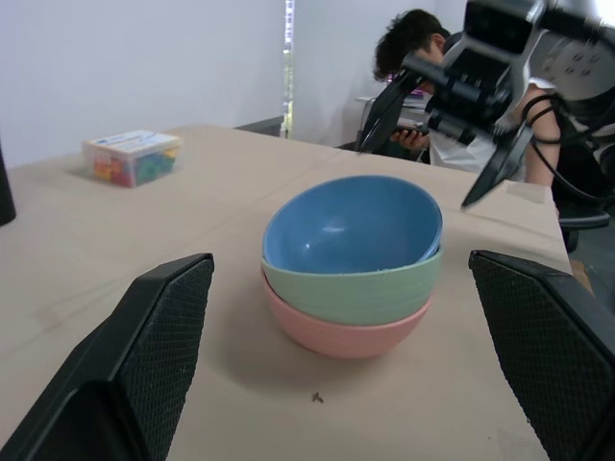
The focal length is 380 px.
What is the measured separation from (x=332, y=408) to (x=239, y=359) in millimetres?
77

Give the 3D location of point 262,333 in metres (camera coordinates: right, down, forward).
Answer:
(-0.035, 0.082, 0.302)

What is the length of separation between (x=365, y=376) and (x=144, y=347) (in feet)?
0.768

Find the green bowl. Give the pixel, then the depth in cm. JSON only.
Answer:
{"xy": [350, 292], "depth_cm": 22.7}

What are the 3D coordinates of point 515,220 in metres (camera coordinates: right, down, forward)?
(0.291, -0.015, 0.526)

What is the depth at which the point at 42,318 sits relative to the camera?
1.010ft

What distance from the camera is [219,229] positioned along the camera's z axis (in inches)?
18.25

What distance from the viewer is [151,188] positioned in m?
0.561

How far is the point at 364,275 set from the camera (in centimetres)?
22.0

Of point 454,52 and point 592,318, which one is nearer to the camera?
point 592,318

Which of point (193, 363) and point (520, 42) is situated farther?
point (520, 42)

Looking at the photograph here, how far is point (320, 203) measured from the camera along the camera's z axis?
34.3 cm

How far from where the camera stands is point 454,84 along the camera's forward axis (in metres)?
0.267

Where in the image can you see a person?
[413,47]

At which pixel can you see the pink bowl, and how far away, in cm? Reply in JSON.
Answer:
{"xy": [342, 337], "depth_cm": 24.7}

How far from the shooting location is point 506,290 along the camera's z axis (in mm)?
85

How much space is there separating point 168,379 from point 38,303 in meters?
0.326

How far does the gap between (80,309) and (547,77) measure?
1.467 ft

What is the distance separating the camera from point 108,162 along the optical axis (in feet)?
1.880

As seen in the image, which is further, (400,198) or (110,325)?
(400,198)
